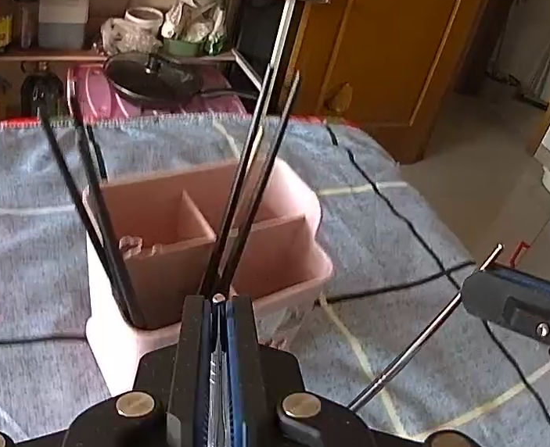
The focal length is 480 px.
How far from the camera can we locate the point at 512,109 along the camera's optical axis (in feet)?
10.688

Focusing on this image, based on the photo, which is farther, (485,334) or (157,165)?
(157,165)

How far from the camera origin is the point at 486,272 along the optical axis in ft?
0.587

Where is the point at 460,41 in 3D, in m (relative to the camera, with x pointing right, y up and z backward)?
(0.777, 0.722, -1.770)

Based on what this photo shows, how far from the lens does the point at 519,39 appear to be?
3.153m

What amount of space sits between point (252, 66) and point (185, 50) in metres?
0.232

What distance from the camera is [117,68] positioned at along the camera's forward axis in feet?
4.320

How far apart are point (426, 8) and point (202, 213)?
5.236 ft

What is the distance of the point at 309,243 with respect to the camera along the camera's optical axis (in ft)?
1.124

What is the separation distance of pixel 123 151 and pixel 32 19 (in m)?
1.092

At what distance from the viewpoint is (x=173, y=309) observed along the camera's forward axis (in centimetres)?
30.5

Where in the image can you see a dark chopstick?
[217,446]

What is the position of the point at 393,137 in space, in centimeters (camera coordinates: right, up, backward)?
(50.8, 35.9, -198.8)

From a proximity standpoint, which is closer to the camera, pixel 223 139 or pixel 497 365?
pixel 497 365

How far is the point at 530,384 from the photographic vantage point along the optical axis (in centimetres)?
41.9

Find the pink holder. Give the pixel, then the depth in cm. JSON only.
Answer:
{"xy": [290, 264], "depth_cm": 35.4}

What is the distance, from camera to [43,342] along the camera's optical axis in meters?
0.332

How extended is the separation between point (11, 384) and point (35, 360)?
0.028 m

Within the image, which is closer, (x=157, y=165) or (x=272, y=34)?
(x=157, y=165)
